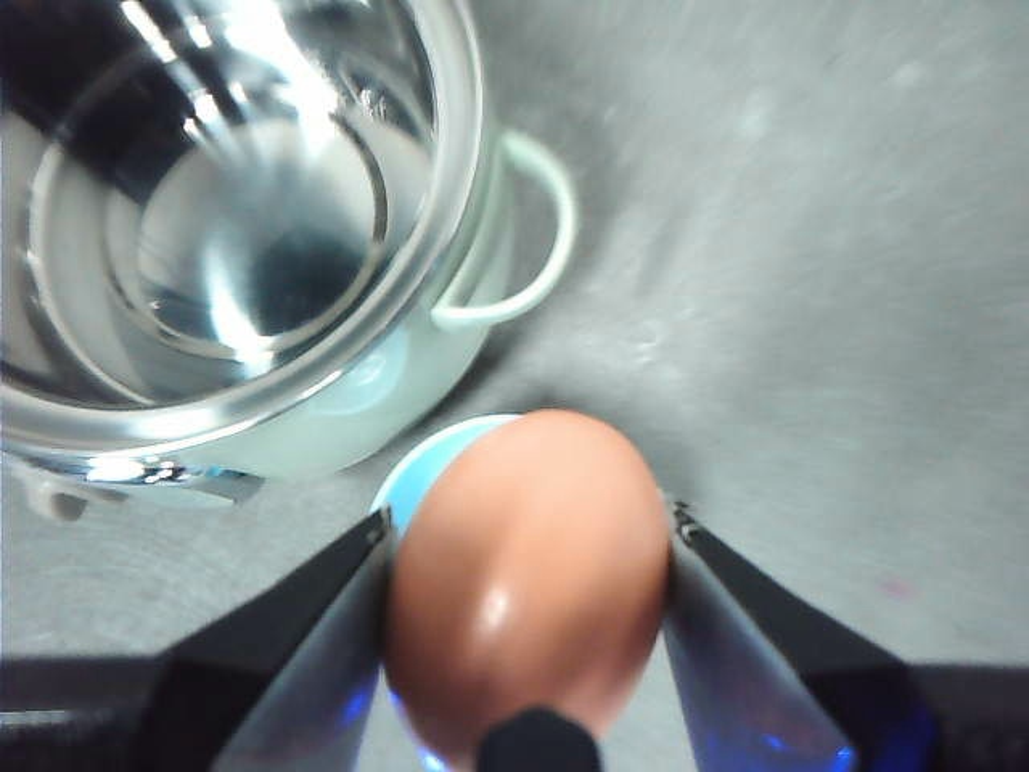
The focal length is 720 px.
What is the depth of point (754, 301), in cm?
37.6
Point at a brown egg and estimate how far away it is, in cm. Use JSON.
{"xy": [526, 587], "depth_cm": 10.6}
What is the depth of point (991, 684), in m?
0.064
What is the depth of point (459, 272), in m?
0.252
